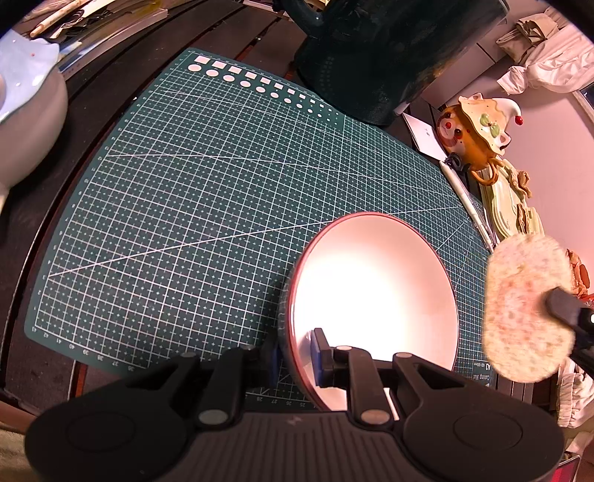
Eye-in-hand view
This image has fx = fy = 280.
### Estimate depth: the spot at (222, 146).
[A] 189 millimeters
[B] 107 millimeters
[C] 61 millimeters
A

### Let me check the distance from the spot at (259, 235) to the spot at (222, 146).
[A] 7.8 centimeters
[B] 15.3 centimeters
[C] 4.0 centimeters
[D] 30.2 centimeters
A

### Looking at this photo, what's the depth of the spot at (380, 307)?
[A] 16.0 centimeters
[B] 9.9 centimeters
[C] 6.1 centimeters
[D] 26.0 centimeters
A

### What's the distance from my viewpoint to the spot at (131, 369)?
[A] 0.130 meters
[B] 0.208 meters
A

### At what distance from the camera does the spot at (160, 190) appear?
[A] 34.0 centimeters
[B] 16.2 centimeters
B

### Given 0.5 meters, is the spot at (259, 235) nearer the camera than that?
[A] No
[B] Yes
B

